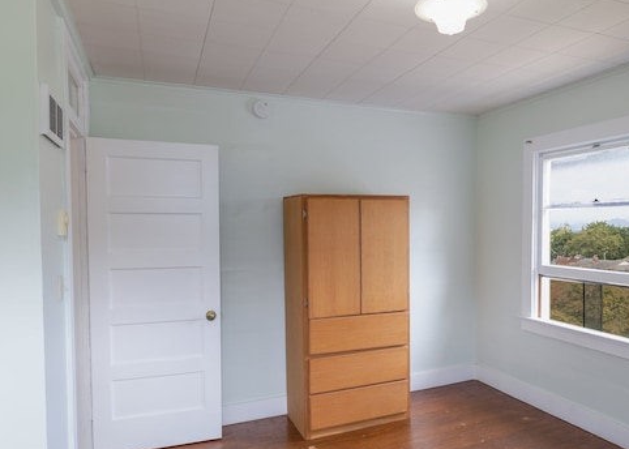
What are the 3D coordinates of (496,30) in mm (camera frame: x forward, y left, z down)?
(2409, -972, -1028)

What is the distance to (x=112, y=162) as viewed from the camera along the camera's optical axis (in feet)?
10.3

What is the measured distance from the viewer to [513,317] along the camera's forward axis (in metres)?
3.88

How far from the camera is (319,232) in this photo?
3.29m

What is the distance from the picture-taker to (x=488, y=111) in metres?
4.19

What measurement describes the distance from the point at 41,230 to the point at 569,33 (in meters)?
2.69

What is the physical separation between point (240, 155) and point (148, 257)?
1.04 meters

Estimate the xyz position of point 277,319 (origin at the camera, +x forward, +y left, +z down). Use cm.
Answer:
(370, 30, 77)

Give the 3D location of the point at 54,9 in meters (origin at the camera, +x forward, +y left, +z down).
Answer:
(2.18, 1.15, -0.95)

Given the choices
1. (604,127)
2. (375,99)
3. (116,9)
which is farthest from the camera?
(375,99)

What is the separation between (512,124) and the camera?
3930 mm

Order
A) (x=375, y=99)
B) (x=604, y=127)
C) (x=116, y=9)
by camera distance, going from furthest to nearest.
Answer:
1. (x=375, y=99)
2. (x=604, y=127)
3. (x=116, y=9)

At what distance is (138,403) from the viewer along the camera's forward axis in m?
3.16

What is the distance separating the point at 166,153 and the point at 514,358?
3305 millimetres

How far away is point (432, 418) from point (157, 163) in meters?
2.80

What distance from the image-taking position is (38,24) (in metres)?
1.87

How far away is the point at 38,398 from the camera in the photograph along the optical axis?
1788mm

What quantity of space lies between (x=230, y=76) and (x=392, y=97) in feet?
4.26

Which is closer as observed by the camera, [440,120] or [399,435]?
[399,435]

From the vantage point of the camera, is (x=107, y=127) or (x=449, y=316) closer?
(x=107, y=127)

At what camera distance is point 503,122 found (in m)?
4.04

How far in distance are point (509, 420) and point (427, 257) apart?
5.08 feet

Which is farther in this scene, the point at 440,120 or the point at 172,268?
the point at 440,120
